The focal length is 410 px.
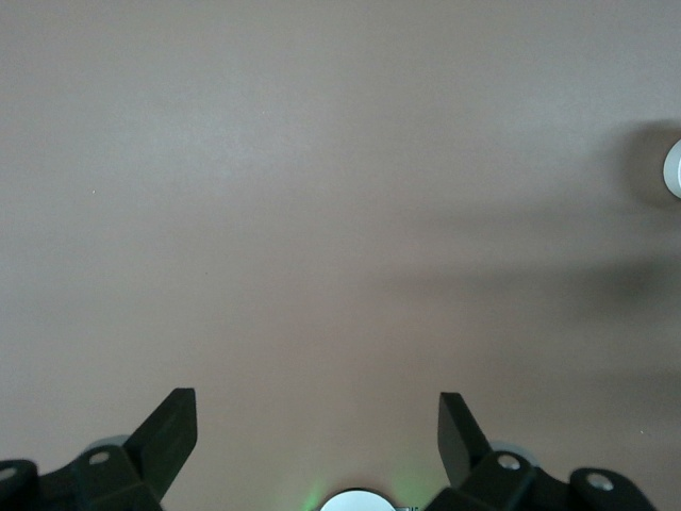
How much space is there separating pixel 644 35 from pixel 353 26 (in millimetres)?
398

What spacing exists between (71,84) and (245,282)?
37.6 cm

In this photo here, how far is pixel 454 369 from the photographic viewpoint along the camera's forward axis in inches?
25.87

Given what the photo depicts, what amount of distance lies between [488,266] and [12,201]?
0.730 metres

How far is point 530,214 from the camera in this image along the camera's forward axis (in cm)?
60.9

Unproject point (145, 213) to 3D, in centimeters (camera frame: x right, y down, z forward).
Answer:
(-30.0, -7.0, 62.0)

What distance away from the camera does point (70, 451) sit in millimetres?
699

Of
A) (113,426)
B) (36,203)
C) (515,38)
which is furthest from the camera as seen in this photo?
(113,426)

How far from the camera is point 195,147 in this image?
0.600 metres

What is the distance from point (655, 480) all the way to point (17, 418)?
3.529 ft

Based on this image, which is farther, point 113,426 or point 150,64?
point 113,426

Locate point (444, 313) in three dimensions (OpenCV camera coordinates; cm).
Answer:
(15.6, 8.3, 64.0)

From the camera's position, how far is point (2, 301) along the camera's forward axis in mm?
650

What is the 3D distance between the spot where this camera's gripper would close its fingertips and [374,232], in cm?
46.9

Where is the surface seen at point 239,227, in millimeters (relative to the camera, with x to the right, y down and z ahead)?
(-156, -49, 621)

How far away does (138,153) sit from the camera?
0.603m

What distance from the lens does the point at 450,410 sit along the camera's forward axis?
0.136 meters

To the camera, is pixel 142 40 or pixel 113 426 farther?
pixel 113 426

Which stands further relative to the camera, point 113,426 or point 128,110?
point 113,426

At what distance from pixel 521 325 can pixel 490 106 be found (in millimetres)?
332

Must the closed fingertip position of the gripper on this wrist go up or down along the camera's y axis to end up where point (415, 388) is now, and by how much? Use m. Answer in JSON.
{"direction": "down", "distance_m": 0.144}

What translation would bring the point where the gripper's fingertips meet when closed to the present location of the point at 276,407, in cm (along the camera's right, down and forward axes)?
(-10.1, 17.9, 51.2)

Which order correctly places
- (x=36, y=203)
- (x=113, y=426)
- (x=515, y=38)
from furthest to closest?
(x=113, y=426)
(x=36, y=203)
(x=515, y=38)

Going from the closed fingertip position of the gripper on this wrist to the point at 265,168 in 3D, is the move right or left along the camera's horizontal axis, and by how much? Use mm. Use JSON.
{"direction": "left", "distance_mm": 105}

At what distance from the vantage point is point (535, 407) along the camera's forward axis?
666 millimetres

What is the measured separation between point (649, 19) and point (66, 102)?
82.3 centimetres

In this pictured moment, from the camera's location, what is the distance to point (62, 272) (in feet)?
2.098
